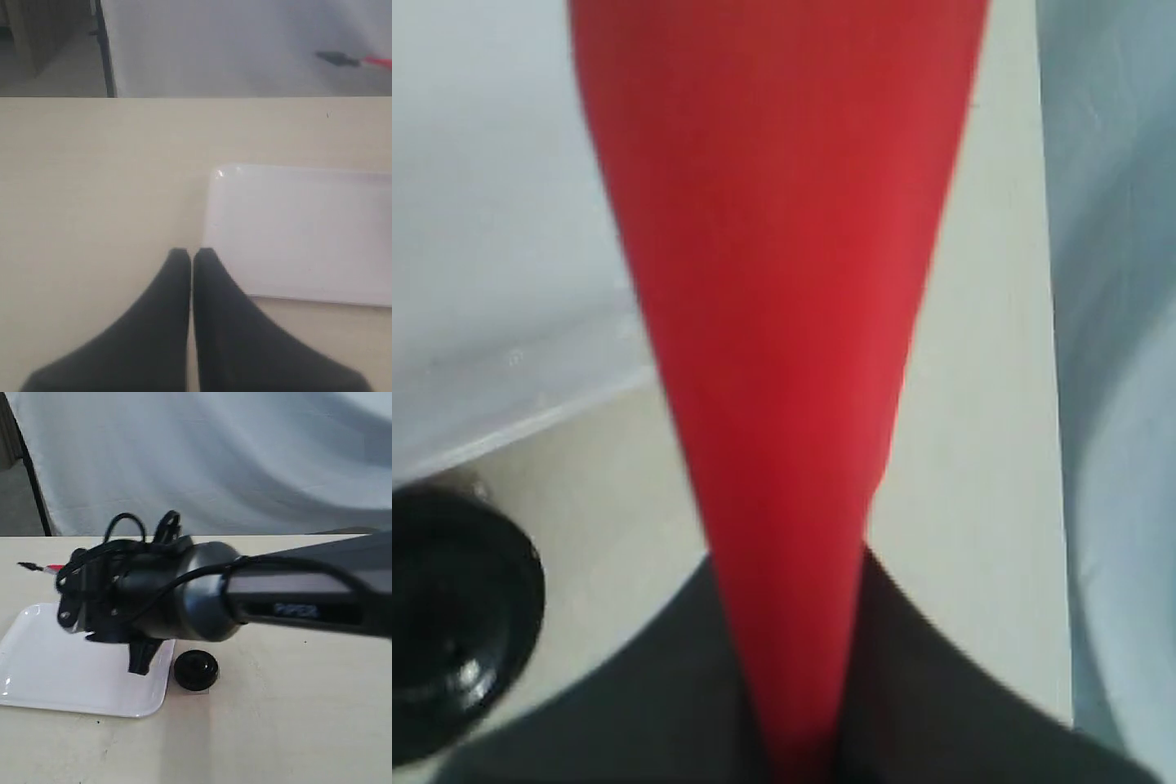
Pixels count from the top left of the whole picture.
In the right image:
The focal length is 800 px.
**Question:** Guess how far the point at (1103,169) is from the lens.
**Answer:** 0.904 m

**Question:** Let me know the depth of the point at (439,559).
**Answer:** 0.209 m

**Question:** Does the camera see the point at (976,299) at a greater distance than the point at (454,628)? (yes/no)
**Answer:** yes

